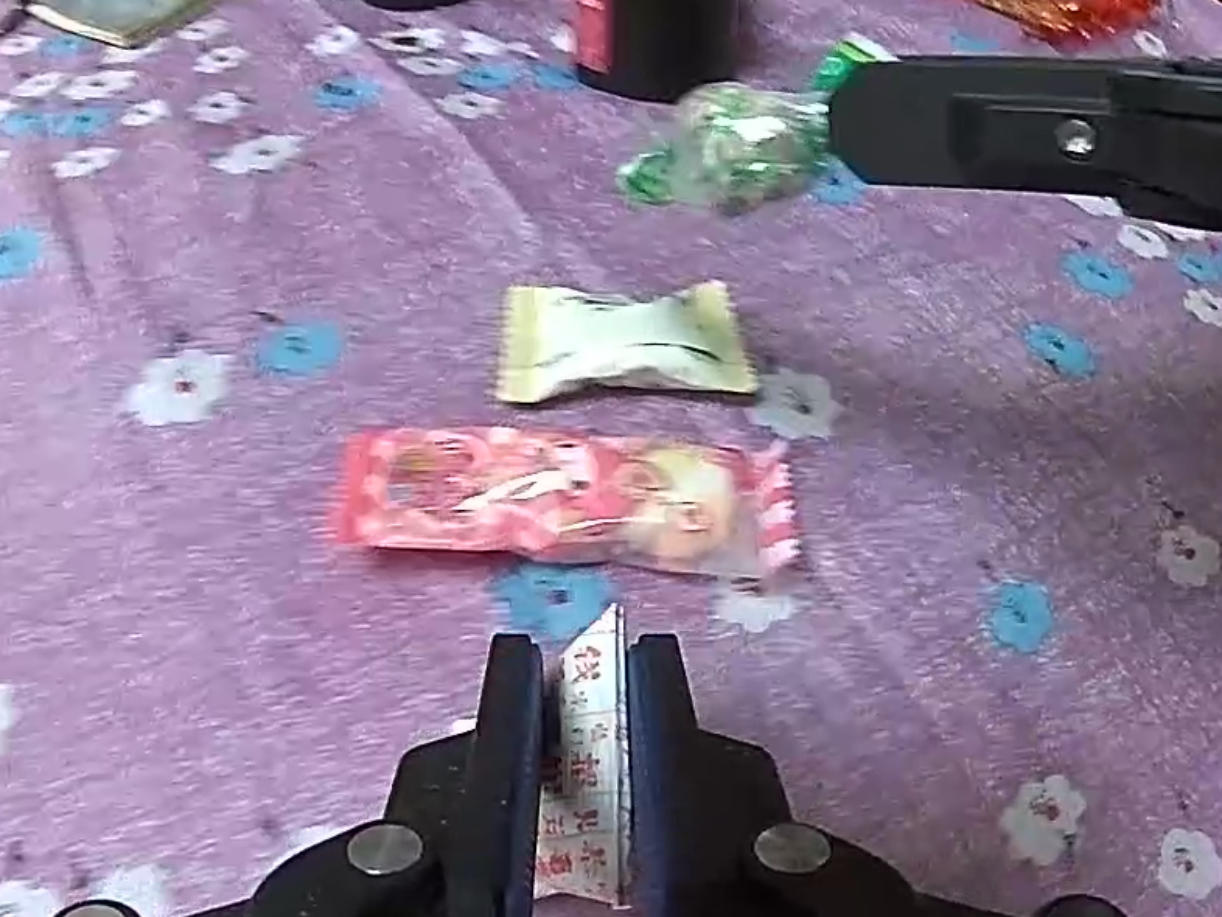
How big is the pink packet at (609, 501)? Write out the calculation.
Real span ≈ 9.5 cm
Endpoints: (343, 480), (795, 517)
Span in pixels = √((795 - 343)² + (517 - 480)²) = 454 px
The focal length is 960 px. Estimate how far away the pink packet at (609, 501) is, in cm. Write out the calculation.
Depth = focal length · real span / span in pixels = 960 · 9.5 / 454 = 20.1 cm
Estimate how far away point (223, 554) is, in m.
0.19
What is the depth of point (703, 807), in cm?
8.8
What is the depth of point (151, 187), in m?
0.27
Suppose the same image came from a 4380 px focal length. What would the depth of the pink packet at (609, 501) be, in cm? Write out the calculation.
Depth = focal length · real span / span in pixels = 4380 · 9.5 / 454 = 91.7 cm
